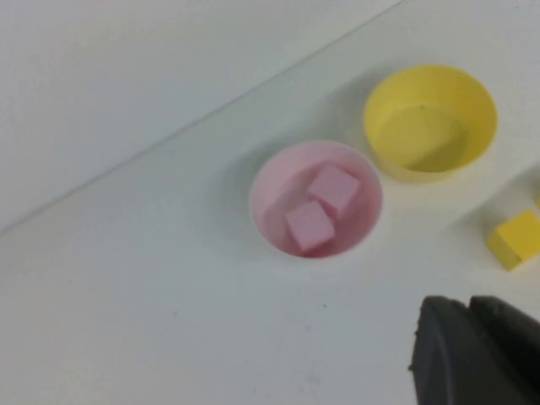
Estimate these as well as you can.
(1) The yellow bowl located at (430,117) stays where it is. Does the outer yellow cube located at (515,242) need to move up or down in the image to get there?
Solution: Up
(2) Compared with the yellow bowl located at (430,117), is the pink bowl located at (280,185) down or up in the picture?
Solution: Down
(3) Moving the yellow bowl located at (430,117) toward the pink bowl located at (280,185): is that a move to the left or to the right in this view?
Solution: Left
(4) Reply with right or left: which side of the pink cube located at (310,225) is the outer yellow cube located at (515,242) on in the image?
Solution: Right
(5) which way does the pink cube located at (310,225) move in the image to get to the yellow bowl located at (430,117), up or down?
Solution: Up
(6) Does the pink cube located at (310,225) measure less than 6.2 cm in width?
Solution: Yes
